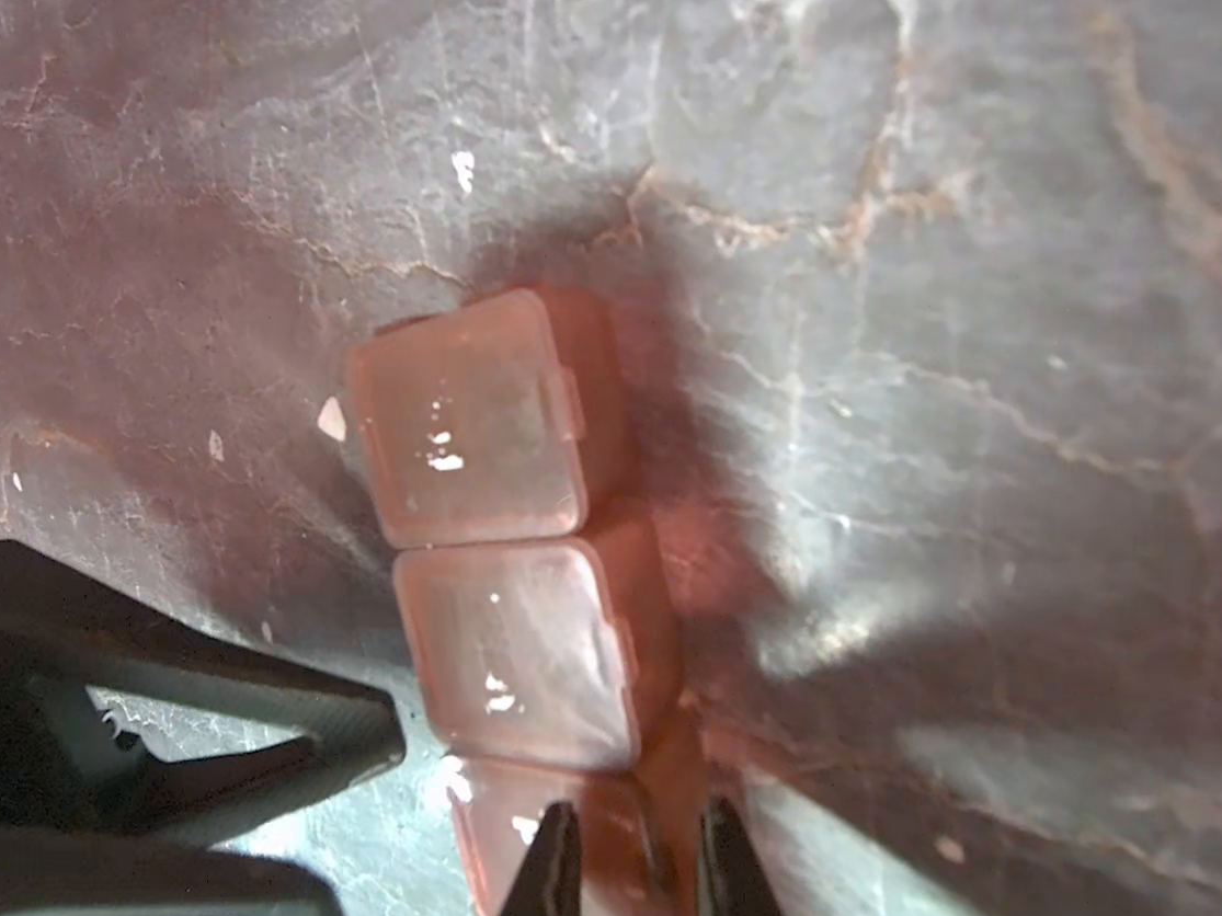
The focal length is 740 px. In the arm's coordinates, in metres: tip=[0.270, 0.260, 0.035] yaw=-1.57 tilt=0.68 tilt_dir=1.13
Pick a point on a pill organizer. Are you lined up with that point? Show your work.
Pill organizer: pixel (500, 655)
Going straight down, the gripper lands at: (621, 850)
Offset right in the image ≈ -0.018 m
Offset up in the image ≈ 0.021 m
Image right, in the arm's axes = (cos(yaw), sin(yaw)) = (cos(-1.57), sin(-1.57)) = (0.001, -1.000)
Image up, in the arm's axes = (-sin(yaw), cos(yaw)) = (1.000, 0.001)
Move = offset right × image right + offset up × image up = -0.018 × (0.001, -1.000) + 0.021 × (1.000, 0.001) = (0.021, 0.018) m
New position = tip + move = (0.270, 0.260) + (0.021, 0.018) = (0.291, 0.278) m
Length of the move = √(0.021² + 0.018²) = 0.028 m
Lined up (within 0.02 m)? 0.028 ≥ 0.02, so no
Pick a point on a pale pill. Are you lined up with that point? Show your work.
Pale pill: pixel (332, 420)
Going straight down, the gripper lands at: (621, 850)
Offset right in the image ≈ -0.086 m
Offset up in the image ≈ 0.040 m
Image right, in the arm's axes = (cos(yaw), sin(yaw)) = (cos(-1.57), sin(-1.57)) = (0.001, -1.000)
Image up, in the arm's axes = (-sin(yaw), cos(yaw)) = (1.000, 0.001)
Move = offset right × image right + offset up × image up = -0.086 × (0.001, -1.000) + 0.040 × (1.000, 0.001) = (0.040, 0.086) m
New position = tip + move = (0.270, 0.260) + (0.040, 0.086) = (0.310, 0.346) m
Length of the move = √(0.040² + 0.086²) = 0.095 m
Lined up (within 0.02 m)? 0.095 ≥ 0.02, so no
